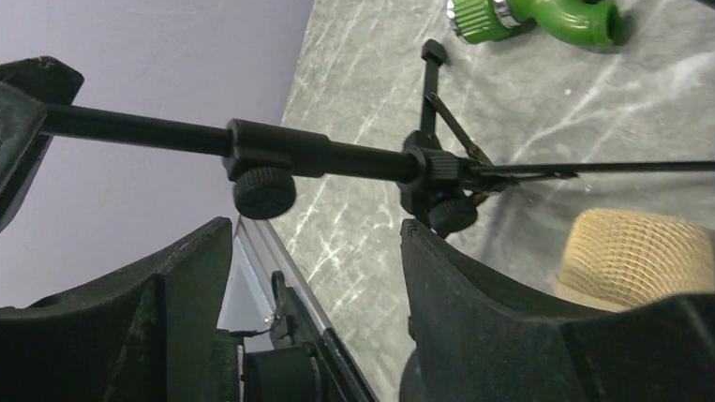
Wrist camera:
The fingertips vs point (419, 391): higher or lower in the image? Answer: higher
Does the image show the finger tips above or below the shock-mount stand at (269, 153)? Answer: below
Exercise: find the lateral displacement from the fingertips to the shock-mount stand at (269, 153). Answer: left 1.7cm
